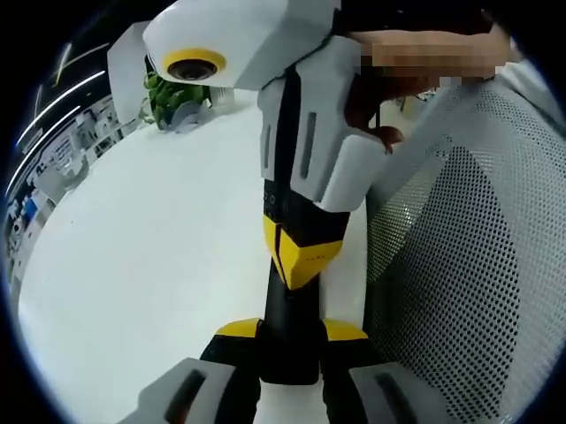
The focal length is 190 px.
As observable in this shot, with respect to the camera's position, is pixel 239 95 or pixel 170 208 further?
pixel 239 95

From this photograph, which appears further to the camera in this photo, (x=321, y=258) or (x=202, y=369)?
(x=321, y=258)

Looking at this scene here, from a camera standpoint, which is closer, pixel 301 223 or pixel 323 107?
pixel 323 107

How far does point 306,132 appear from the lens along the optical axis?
6.6 centimetres

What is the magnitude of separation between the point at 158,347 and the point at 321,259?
15.2 cm

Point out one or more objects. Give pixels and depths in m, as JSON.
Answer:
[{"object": "green plant", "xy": [172, 94], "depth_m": 0.388}, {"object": "remote", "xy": [290, 352], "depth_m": 0.095}]

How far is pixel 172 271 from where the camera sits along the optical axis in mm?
151

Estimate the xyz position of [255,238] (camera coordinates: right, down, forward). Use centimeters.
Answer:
(-3.6, 1.1, 17.7)

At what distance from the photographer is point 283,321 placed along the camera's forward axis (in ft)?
0.375

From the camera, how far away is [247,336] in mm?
79

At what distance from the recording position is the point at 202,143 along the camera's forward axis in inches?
13.64

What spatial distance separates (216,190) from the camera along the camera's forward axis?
22.9 centimetres

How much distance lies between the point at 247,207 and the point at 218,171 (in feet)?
0.334

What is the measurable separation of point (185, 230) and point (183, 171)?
145mm

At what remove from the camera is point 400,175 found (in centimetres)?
18.5

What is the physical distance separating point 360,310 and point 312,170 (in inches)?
4.50

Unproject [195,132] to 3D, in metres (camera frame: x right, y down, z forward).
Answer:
(-0.263, -0.259, 0.409)

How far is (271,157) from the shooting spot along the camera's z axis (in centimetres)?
10.0
